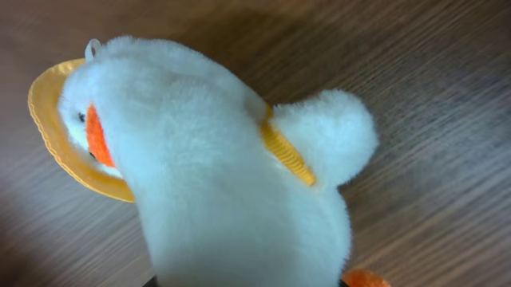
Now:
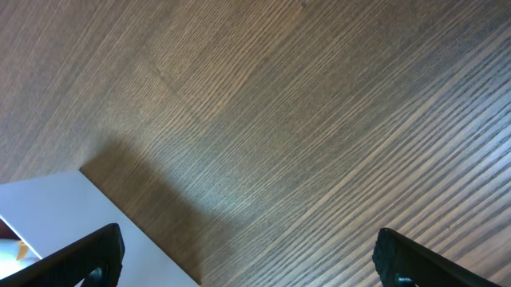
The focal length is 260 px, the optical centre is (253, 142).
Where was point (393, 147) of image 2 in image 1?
[422, 239]
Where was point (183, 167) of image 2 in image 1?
[68, 232]
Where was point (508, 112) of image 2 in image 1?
out of view
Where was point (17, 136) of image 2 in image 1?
out of view
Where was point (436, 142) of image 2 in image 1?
[484, 238]
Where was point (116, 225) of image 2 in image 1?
on the gripper
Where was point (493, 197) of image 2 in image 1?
out of view
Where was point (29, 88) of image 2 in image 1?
out of view
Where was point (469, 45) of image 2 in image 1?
out of view
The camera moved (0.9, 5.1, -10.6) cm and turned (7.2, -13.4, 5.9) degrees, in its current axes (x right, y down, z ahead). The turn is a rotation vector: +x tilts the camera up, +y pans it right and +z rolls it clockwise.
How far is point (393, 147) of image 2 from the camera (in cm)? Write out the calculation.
In image 1: (422, 239)
Lens distortion: small
Corrected for the turn = (422, 239) rotated by (-7.2, 13.4, -5.9) degrees = (557, 279)
Disparity in x = 557 - 393 = 164 px
Pixels from centre = 557 - 253 = 304 px
Depth = (focal length · move right - pixels from centre · move ahead) / disparity = (260 · 0.9 - 304 · (-10.6)) / 164 = (234 - (-3222.4)) / 164 = 3456.4 / 164 = 21.1 cm
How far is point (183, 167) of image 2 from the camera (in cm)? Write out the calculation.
In image 1: (68, 232)
Lens distortion: small
Corrected for the turn = (68, 232) rotated by (-7.2, 13.4, -5.9) degrees = (151, 271)
Disparity in y = 271 - 167 = 104 px
Pixels from centre = 271 - 142 = 129 px
Depth = (focal length · move down - pixels from centre · move ahead) / disparity = (260 · 5.1 - 129 · (-10.6)) / 104 = (1326 - (-1367.4)) / 104 = 2693.4 / 104 = 25.9 cm
